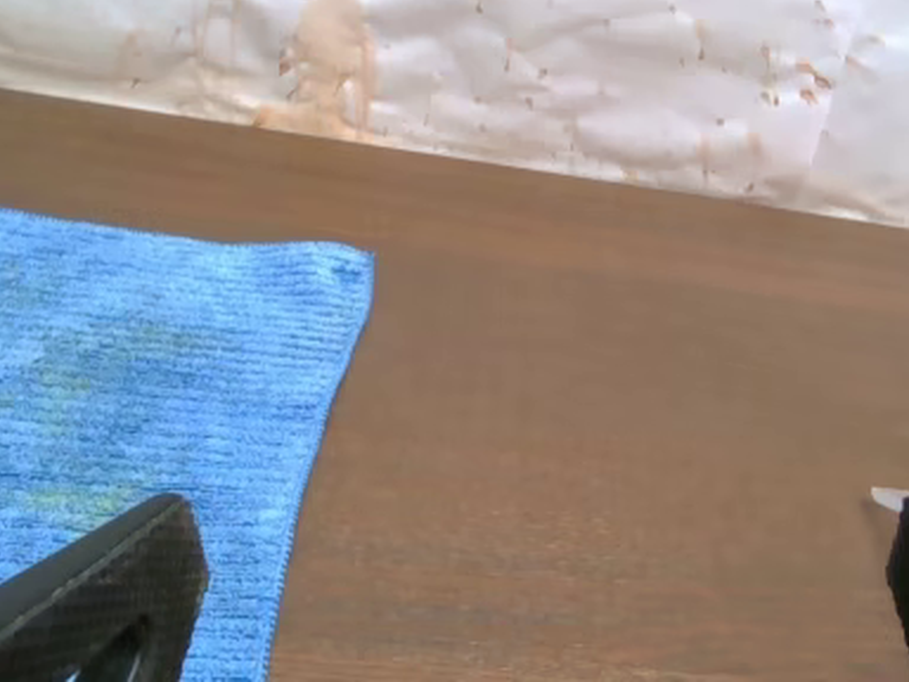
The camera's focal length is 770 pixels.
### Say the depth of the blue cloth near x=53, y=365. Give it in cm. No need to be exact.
The blue cloth near x=53, y=365 sits about 34 centimetres away.

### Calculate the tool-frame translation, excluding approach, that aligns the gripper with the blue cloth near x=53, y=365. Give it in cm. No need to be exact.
You'd move 22 centimetres to the left and 12 centimetres down.

